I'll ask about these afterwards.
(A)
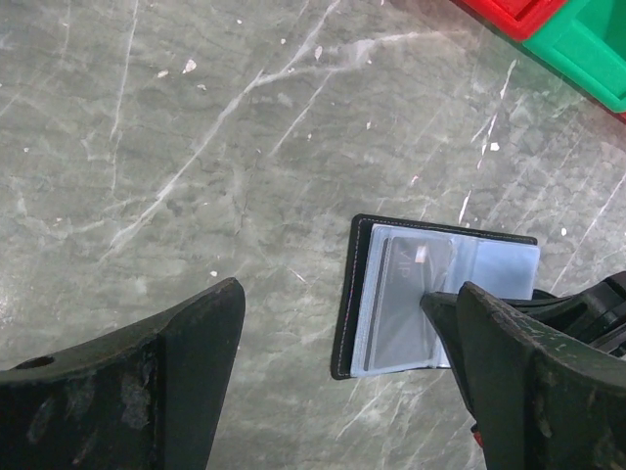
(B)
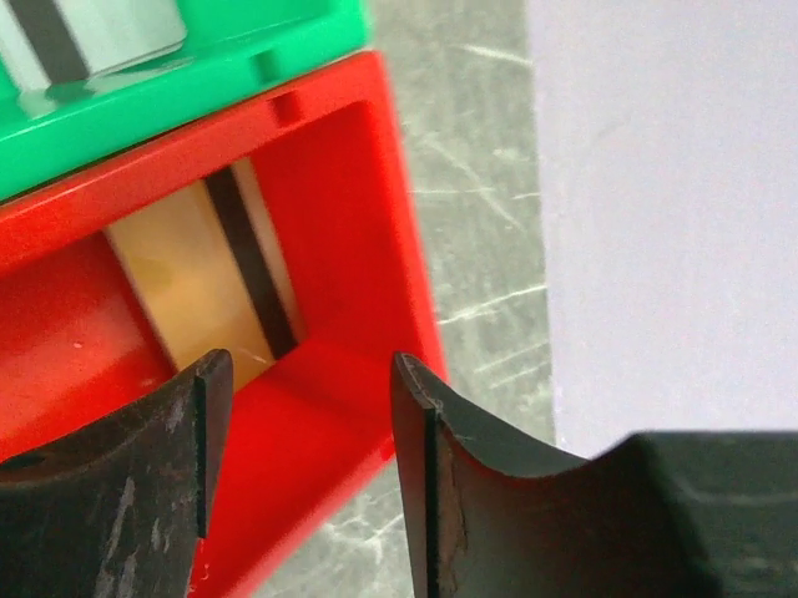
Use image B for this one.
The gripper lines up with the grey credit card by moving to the left.
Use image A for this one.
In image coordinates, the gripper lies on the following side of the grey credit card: left.
